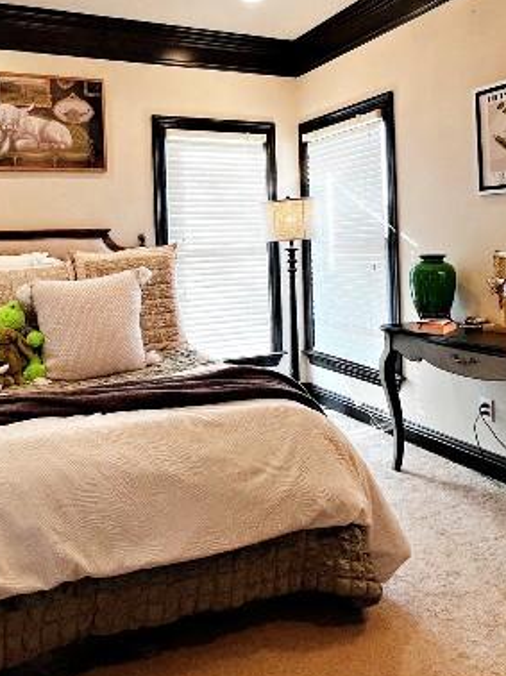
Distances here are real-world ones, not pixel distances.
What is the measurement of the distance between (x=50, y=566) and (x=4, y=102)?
3.08 m

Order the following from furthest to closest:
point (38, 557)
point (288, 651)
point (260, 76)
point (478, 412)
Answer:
point (260, 76) → point (478, 412) → point (288, 651) → point (38, 557)

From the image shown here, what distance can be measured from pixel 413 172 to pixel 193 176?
1573mm

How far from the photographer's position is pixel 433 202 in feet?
12.1

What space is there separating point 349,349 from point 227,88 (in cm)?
213

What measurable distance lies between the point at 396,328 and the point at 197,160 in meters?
1.99

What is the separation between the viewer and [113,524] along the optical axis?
1.83m

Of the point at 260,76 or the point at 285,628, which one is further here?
the point at 260,76

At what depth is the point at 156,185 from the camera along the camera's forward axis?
14.1 feet

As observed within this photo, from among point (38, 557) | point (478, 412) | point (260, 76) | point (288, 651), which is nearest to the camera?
point (38, 557)

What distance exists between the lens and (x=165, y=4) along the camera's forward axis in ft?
12.1

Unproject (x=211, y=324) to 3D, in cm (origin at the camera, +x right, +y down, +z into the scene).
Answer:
(-33, -12, 471)

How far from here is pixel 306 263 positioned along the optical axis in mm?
4951

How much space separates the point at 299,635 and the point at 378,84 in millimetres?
3192

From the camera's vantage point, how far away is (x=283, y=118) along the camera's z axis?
4733mm

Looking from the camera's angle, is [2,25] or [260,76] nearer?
[2,25]

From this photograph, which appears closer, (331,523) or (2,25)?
(331,523)

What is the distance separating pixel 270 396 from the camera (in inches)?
88.8

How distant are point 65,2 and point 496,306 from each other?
312cm

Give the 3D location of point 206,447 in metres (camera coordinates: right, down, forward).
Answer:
(-0.15, 0.32, 1.98)

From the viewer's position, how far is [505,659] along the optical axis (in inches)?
84.4

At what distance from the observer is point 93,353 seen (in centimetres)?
289

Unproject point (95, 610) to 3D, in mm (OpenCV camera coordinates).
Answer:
(-462, 765, 1880)
